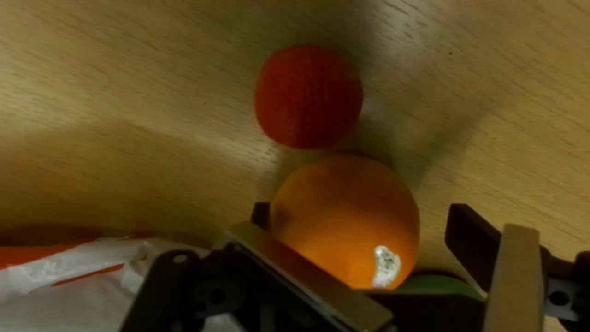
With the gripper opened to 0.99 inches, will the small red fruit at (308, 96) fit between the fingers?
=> No
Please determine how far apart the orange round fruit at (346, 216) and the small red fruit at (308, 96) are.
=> 2.1 inches
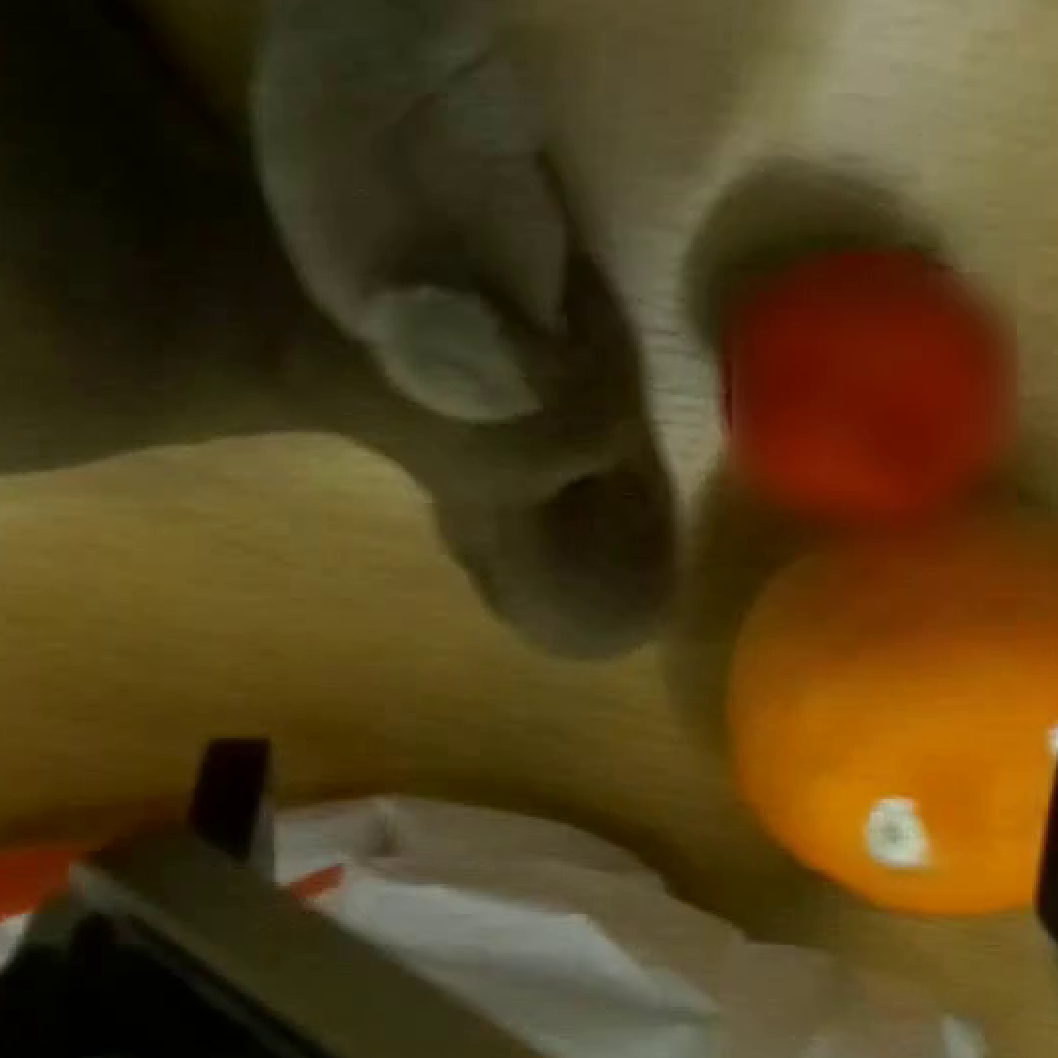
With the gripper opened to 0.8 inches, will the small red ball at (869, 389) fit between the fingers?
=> No
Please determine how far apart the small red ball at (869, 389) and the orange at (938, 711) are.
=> 2.2 inches
